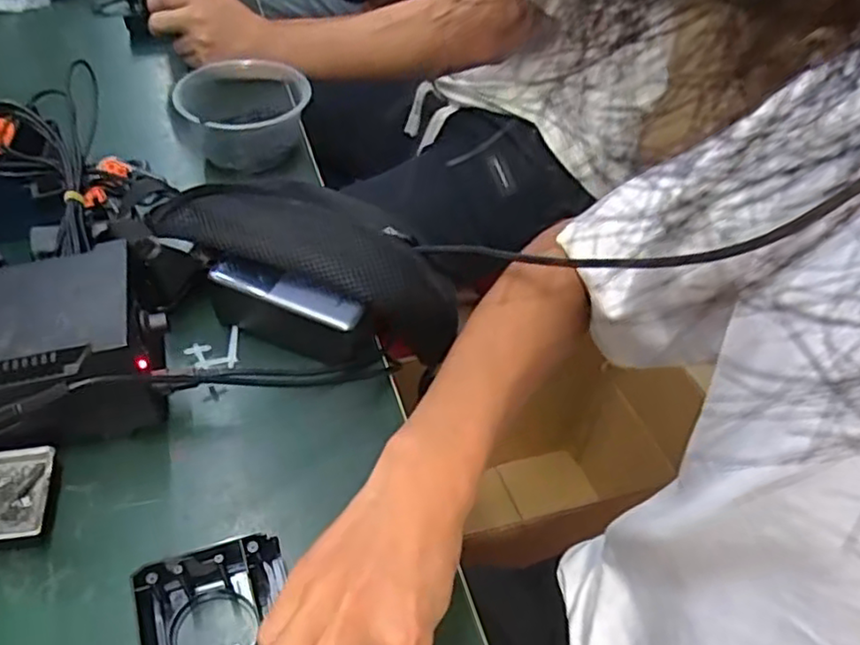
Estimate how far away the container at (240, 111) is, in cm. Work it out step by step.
Edges: (169, 97), (311, 97)
Real size ≈ 14.9 cm
Size in the image = 311 − 169 = 142 px
Focal length ≈ 670 px
Distance from the camera = focal length × real size / size in the image = 670 × 14.9 / 142 = 70.3 cm
